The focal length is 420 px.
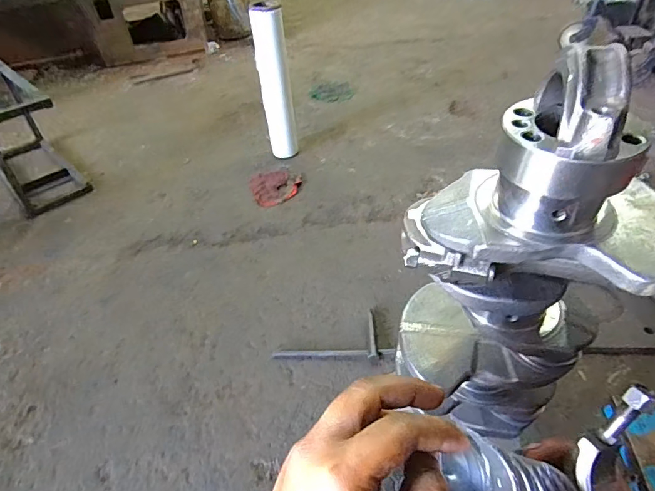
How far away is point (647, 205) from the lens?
29.2cm

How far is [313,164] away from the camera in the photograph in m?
1.619

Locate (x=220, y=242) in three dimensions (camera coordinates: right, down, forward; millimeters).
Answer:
(-337, -9, 1320)

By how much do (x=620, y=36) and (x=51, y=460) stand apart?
2621 mm

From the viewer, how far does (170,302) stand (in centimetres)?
114.2

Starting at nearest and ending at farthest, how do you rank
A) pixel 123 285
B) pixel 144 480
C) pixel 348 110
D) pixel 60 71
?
pixel 144 480 < pixel 123 285 < pixel 348 110 < pixel 60 71

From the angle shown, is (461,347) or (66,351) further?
(66,351)

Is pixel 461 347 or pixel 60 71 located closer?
pixel 461 347

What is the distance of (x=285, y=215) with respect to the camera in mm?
1408

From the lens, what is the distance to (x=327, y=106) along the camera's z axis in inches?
76.08

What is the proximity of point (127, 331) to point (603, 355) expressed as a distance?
1139mm

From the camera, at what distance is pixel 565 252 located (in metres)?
0.272

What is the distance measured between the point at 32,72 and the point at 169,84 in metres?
0.755

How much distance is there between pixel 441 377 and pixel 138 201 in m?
1.406

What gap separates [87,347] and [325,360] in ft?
1.989

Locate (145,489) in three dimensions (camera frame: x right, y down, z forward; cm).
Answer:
(-35.1, 47.1, 77.7)

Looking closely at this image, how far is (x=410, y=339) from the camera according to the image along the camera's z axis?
0.400 m

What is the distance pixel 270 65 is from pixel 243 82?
2.568 feet

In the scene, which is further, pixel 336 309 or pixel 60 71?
pixel 60 71

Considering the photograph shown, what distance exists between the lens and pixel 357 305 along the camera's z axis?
1.119 meters

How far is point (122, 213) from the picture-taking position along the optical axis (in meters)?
1.462

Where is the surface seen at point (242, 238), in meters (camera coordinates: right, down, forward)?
(-0.268, -0.019, 1.324)

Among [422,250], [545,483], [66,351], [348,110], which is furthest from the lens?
[348,110]
